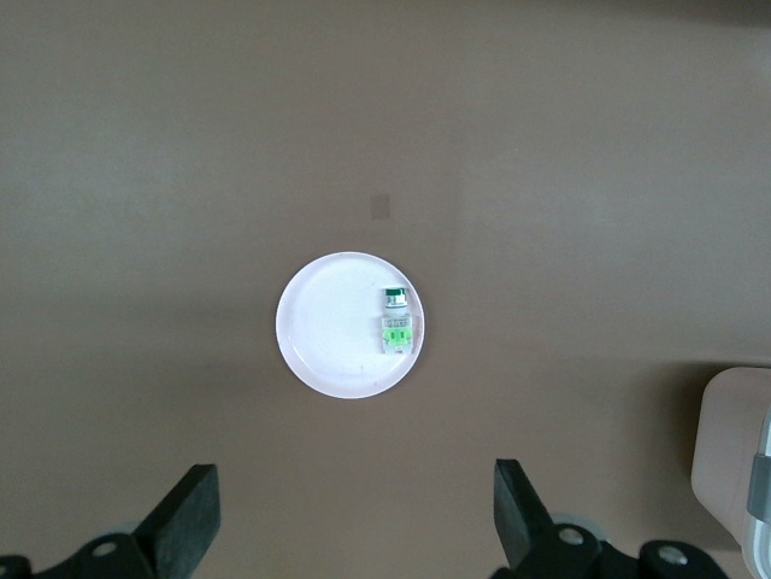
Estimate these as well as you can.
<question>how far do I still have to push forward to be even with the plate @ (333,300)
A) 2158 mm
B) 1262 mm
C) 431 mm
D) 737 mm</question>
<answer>C</answer>
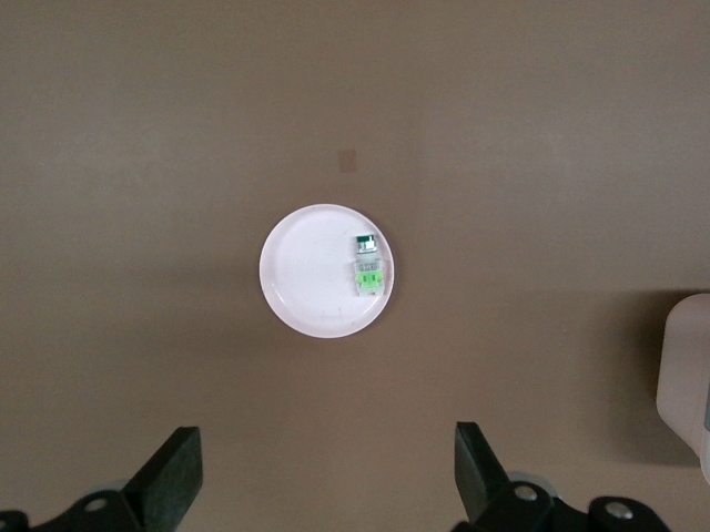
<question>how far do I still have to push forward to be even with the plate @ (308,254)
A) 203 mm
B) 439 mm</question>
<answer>B</answer>
